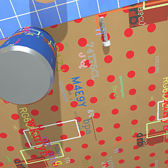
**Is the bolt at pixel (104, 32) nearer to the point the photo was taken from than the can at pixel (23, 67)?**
Nope

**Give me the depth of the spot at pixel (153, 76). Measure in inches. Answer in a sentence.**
The distance from the camera to the spot at pixel (153, 76) is 13.7 in.

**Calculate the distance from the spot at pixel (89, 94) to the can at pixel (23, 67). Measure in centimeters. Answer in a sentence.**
The can at pixel (23, 67) lies at a distance from the spot at pixel (89, 94) of about 17.7 cm.

